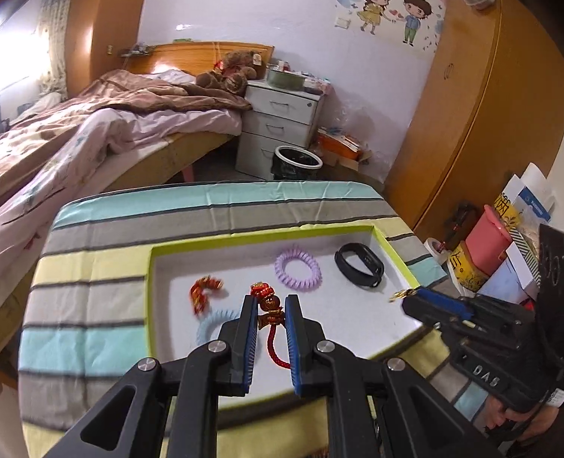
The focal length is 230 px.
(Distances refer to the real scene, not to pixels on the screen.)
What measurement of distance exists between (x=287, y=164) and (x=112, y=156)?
74.5 centimetres

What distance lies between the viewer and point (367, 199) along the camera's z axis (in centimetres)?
42.3

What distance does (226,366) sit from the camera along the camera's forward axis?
0.070 meters

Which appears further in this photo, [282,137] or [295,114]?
[282,137]

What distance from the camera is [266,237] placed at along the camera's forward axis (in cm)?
24.7

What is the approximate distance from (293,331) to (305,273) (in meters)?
0.169

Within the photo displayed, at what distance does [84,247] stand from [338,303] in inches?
12.13

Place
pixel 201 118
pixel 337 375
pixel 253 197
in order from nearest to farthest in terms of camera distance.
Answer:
pixel 337 375 < pixel 253 197 < pixel 201 118

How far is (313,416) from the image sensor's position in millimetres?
141

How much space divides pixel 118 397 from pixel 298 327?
0.075 m

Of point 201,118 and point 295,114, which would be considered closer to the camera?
point 201,118

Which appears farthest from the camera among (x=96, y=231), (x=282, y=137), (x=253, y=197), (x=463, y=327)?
(x=282, y=137)

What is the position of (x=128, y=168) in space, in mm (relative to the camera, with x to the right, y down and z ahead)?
(-480, -200, 597)

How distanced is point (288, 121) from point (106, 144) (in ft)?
2.965

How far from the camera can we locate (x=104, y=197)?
268mm

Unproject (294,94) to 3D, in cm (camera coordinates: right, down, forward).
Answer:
(7.2, -69.1, 103.9)

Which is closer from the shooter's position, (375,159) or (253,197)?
(253,197)

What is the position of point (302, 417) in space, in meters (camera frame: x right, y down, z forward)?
(0.018, 0.151, 0.140)

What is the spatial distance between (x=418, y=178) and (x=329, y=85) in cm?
80.8

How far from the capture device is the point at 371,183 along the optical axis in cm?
166.1

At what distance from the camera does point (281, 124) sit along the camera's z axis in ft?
3.814

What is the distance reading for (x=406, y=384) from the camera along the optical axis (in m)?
0.054

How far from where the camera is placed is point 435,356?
7.83 inches
